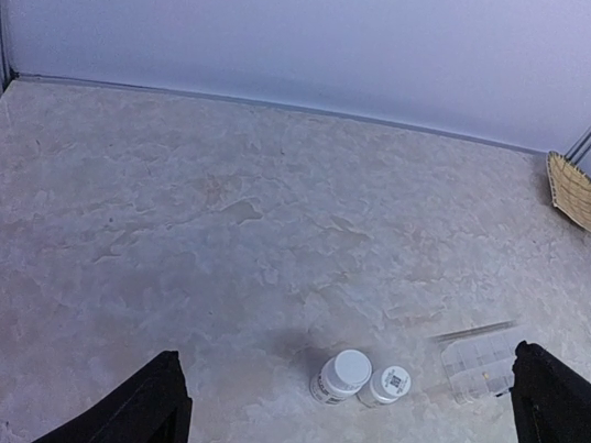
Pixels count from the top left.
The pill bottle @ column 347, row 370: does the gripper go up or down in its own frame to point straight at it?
down
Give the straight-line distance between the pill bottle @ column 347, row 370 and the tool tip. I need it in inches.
about 7.3in
